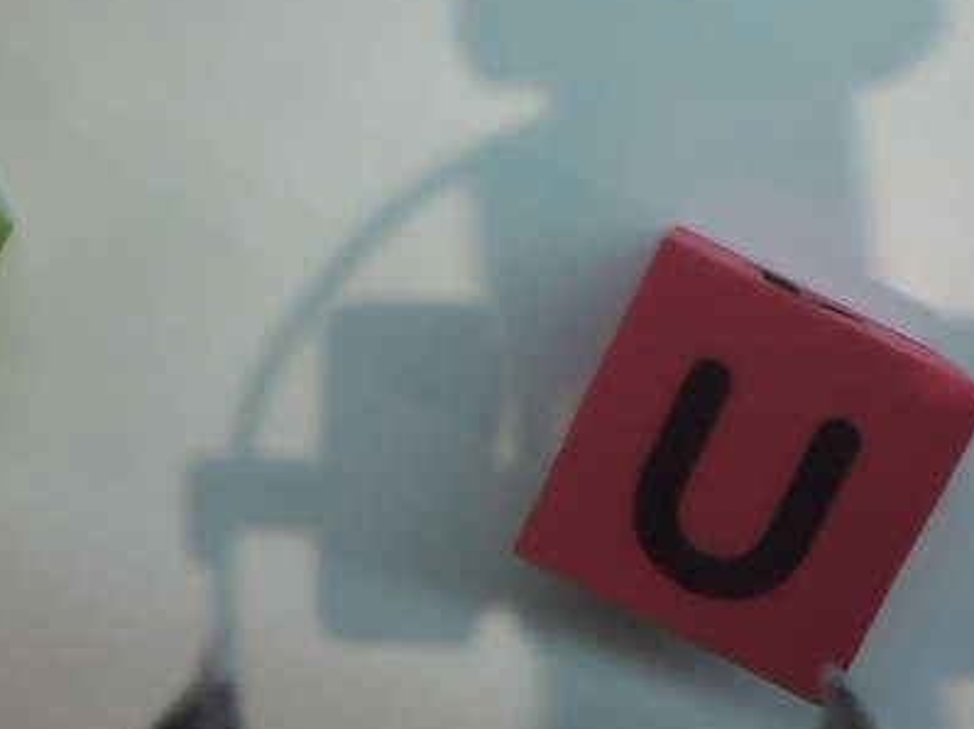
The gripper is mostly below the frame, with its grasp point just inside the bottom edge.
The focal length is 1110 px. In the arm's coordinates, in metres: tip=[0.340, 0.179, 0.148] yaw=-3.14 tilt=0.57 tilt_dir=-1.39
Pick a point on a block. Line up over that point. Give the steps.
Block: pixel (752, 461)
Where the gripper would land: (624, 539)
Error right in the picture ≈ 0.018 m
Error up in the picture ≈ 0.011 m
Picture right, in the arm's axes = (cos(yaw), sin(yaw)) = (cos(-3.14), sin(-3.14)) = (-1.000, -0.002)
Picture up, in the arm's axes = (-sin(yaw), cos(yaw)) = (0.002, -1.000)
Move = error right × picture right + error up × picture up = 0.018 × (-1.000, -0.002) + 0.011 × (0.002, -1.000) = (-0.018, -0.011) m
New position = tip + move = (0.340, 0.179) + (-0.018, -0.011) = (0.322, 0.168) m
Distance to move = √((-0.018)² + (-0.011)²) = 0.021 m
Lined up before the move (within 0.02 m)? 0.021 ≥ 0.02, so no
